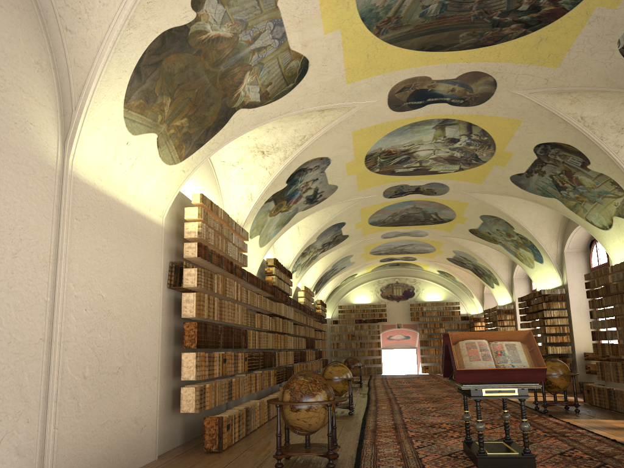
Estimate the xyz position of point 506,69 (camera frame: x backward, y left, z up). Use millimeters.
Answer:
(-11374, -4068, 3422)

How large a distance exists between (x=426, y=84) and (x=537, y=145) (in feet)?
14.1

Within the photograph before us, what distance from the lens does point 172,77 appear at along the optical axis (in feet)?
26.5

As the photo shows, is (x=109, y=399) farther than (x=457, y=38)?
No

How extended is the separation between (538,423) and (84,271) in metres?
10.1

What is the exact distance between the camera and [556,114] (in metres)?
12.6

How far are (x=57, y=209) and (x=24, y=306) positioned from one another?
52.6 inches

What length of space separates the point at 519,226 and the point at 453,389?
7165 mm

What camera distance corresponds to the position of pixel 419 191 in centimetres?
2032

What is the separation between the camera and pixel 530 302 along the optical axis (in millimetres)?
22508

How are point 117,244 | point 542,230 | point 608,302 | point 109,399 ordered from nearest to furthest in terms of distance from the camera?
point 109,399 < point 117,244 < point 608,302 < point 542,230

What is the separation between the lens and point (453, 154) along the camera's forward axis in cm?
1643

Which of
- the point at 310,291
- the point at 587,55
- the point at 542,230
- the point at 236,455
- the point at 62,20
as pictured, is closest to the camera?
the point at 62,20

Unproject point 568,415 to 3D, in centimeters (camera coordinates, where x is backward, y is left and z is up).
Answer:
(-1354, -644, -456)

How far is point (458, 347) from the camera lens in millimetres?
8113

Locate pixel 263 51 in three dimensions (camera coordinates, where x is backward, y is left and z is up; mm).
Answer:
(-9097, 805, 3040)

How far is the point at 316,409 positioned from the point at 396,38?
22.2 feet

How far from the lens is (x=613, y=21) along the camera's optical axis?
362 inches

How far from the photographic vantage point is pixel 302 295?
25.7 meters

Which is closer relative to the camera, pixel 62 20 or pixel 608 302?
pixel 62 20

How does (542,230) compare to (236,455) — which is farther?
(542,230)

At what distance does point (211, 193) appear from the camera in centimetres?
1342

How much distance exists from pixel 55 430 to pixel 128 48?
476cm
